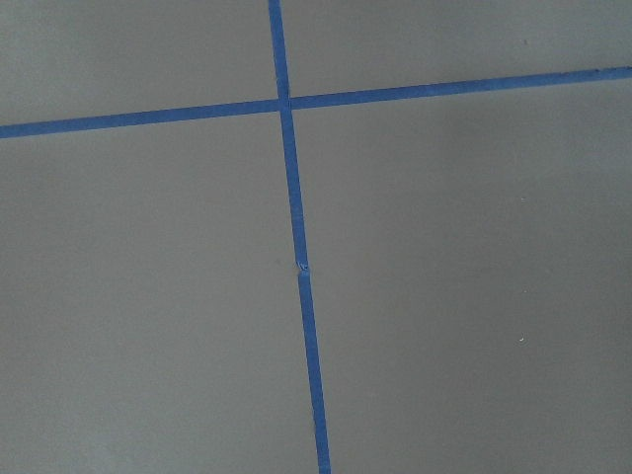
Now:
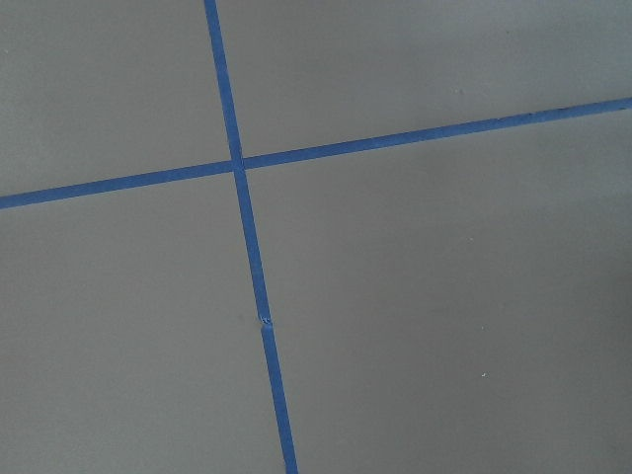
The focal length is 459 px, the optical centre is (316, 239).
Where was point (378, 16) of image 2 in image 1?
out of view
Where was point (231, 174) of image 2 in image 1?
[277, 113]
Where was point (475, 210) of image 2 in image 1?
[528, 169]
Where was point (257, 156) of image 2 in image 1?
[305, 96]
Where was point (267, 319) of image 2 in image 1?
[304, 266]
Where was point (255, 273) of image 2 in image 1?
[295, 217]
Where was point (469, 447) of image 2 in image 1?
[500, 410]
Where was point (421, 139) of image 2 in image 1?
[478, 90]
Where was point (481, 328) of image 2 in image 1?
[523, 291]
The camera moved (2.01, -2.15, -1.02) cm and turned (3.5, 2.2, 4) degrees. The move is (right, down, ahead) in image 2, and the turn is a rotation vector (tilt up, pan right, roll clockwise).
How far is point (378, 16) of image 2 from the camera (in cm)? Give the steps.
In image 1: out of view, so can't triangulate
Depth ≈ 41.0 cm
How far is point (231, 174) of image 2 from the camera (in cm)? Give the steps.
In image 1: (277, 113)
Lens distortion: small
Corrected for the turn = (277, 113) rotated by (-3.5, -2.2, -4) degrees = (252, 146)
Shift in y = 146 − 174 = -28 px
Pixels from centre = 146 − 239 = -93 px
Depth = (focal length × move down − pixels from centre × move ahead) / shift = (459 × (-2.15) − (-93) × (-1.02)) / (-28) = (-986.85 − 94.86) / (-28) = -1081.71 / (-28) = 38.6 cm
